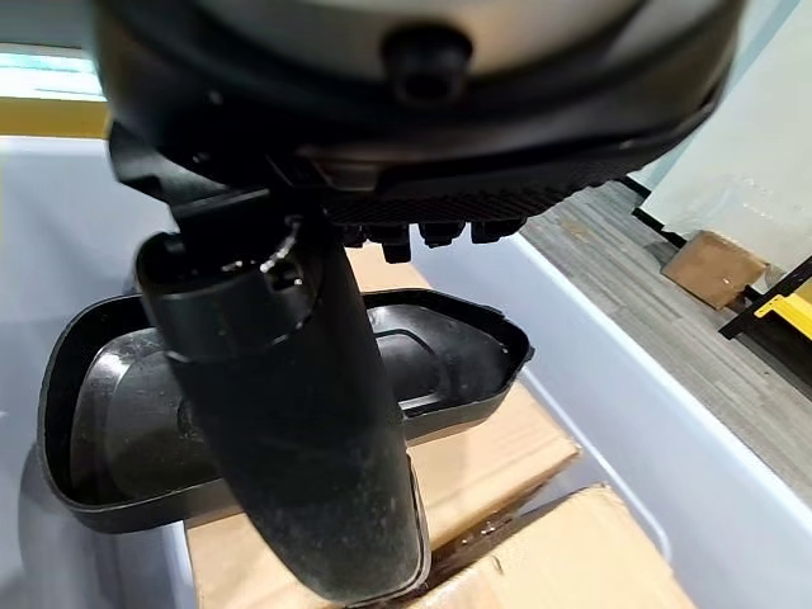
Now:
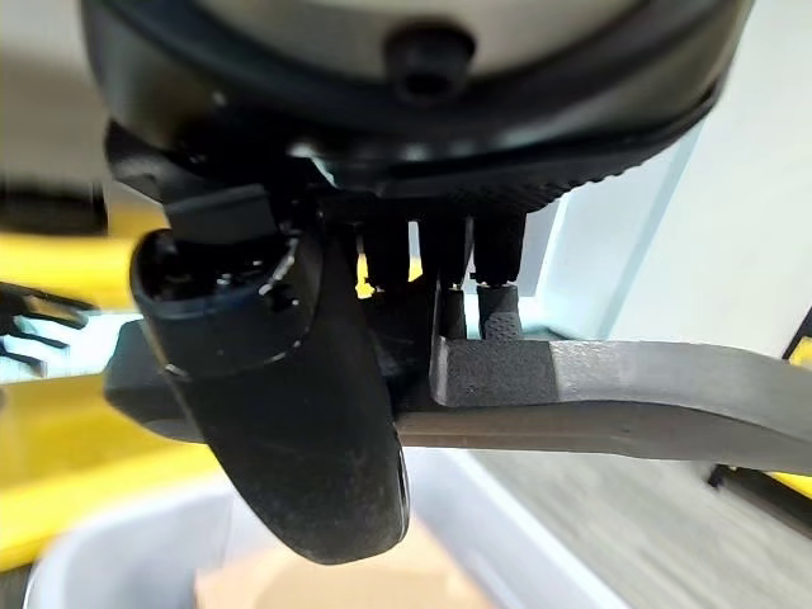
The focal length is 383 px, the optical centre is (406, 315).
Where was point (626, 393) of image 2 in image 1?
out of view
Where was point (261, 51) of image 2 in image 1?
on the gripper
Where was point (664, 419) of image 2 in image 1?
out of view
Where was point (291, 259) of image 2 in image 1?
moved
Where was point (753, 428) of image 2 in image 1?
out of view
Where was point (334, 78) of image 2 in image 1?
on the gripper
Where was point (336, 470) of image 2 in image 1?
on the gripper
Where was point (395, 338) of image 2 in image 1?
moved
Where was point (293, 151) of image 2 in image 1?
on the gripper
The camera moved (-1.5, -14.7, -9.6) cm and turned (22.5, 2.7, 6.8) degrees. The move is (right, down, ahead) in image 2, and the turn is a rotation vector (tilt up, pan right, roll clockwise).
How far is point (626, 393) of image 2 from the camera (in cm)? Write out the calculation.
Match in image 1: out of view, so can't triangulate
Estimated depth ≈ 7.7 cm
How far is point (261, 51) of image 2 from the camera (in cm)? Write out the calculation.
Match in image 1: it moves with the camera, so can't triangulate
Estimated depth ≈ 4.3 cm
